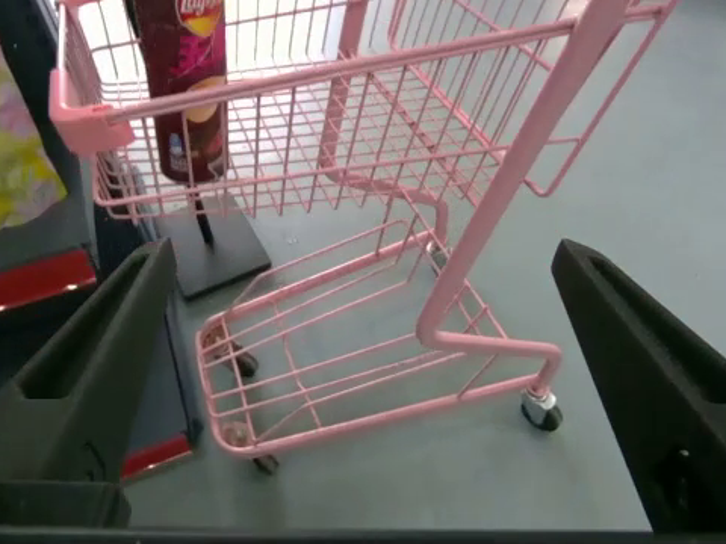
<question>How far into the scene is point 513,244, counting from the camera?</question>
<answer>1.29 m.</answer>
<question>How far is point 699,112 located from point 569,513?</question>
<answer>1.48 m.</answer>
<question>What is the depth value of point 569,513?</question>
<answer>0.86 m.</answer>
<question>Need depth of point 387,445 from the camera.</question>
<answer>0.91 m.</answer>
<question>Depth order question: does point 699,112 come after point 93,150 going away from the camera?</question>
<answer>Yes.</answer>
